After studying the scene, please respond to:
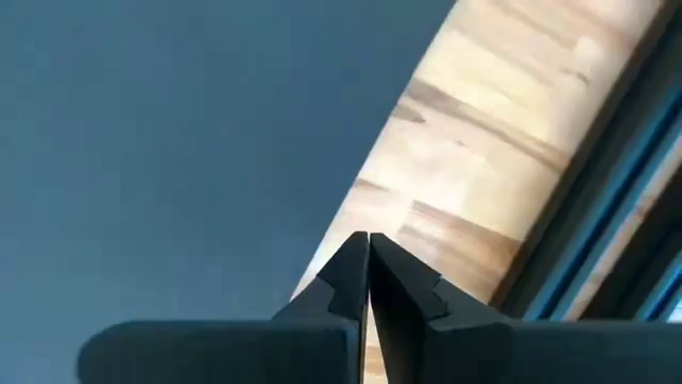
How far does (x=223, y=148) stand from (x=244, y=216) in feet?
0.092

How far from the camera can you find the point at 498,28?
13.5cm

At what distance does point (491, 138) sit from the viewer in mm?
147

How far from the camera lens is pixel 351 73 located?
0.132m

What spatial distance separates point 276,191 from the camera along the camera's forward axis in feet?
0.456

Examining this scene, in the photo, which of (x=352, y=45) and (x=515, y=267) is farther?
(x=515, y=267)

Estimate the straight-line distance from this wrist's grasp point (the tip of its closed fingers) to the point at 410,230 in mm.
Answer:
49

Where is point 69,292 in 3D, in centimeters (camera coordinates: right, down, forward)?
(-11.1, 4.0, 13.9)

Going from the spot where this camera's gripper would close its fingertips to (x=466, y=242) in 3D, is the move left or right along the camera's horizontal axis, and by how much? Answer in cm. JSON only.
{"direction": "right", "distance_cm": 4.6}

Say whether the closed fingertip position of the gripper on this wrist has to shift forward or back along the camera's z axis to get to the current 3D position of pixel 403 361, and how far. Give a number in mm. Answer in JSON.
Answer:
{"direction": "back", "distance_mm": 37}

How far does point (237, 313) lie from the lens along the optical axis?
5.89 inches

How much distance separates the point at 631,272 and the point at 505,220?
0.074 meters

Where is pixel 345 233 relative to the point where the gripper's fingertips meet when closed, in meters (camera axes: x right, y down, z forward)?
(-0.009, -0.001, 0.041)

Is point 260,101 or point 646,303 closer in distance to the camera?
point 260,101

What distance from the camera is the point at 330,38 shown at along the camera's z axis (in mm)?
128

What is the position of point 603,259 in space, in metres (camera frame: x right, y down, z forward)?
(0.130, 0.033, 0.170)

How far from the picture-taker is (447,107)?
0.141 metres

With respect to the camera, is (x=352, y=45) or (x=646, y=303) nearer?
(x=352, y=45)

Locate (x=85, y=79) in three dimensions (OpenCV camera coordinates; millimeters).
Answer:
(-89, -39, 118)

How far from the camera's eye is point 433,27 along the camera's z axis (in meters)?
0.131

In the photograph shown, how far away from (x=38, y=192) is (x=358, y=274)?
12.8 cm

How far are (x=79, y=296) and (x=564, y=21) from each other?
0.741ft

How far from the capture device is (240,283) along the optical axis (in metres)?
0.146

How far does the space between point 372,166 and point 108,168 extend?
10.1 cm

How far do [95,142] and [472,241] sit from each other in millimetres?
159
